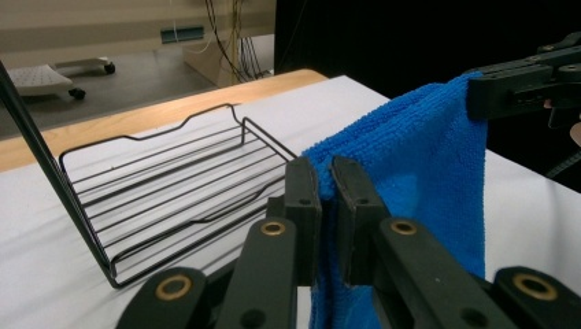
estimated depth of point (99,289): 0.23 m
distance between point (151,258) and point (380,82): 1.21 m
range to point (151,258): 0.26 m
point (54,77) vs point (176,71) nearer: point (54,77)
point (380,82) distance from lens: 1.27 m
